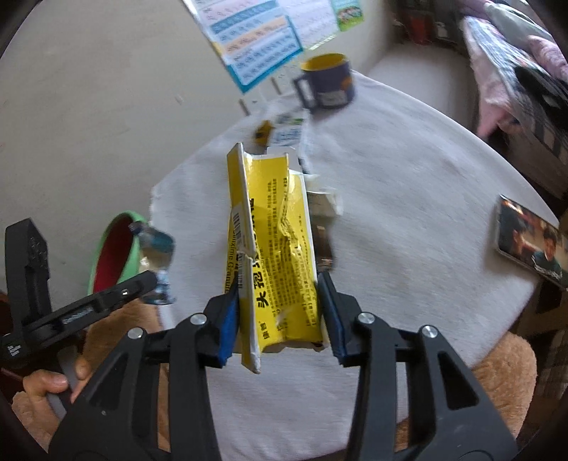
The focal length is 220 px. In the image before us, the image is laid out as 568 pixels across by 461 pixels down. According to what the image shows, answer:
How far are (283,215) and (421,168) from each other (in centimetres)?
21.9

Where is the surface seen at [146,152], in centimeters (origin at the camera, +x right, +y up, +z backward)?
(-38.6, 20.0, -50.5)

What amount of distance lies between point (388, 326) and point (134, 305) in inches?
11.50

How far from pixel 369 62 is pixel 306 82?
1.33 metres

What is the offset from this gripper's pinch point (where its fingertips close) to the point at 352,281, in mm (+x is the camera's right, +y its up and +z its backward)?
(66, -21, -70)

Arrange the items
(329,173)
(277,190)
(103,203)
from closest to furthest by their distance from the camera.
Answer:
(277,190) < (329,173) < (103,203)

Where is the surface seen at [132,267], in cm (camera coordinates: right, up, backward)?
(-24.7, -7.3, -28.9)

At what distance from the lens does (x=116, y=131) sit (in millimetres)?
409

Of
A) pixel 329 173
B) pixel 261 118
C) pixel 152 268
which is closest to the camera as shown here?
pixel 152 268

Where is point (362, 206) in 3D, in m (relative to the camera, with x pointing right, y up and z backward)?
(0.089, 0.019, -0.234)

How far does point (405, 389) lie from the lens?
12.6 centimetres

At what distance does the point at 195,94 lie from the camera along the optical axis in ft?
1.76

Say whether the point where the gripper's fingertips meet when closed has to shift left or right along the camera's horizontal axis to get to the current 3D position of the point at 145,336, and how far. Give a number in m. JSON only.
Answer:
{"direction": "left", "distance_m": 0.053}

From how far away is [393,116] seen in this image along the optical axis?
283 mm

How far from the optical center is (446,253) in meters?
0.17

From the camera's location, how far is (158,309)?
255 millimetres

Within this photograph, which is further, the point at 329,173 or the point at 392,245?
the point at 329,173

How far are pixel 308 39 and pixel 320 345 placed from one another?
1.09 metres

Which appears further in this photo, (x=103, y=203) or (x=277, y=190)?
(x=103, y=203)

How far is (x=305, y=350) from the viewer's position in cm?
18.1

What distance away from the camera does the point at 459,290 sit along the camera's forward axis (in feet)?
0.49

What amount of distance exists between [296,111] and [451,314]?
1.079ft

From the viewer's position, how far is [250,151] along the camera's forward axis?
359 millimetres

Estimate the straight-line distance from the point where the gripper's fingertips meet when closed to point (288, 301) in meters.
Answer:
0.03

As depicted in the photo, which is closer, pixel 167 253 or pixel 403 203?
pixel 167 253

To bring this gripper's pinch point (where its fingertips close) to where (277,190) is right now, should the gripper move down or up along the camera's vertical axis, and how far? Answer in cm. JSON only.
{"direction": "up", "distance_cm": 5.3}

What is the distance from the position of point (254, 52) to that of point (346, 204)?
0.70 m
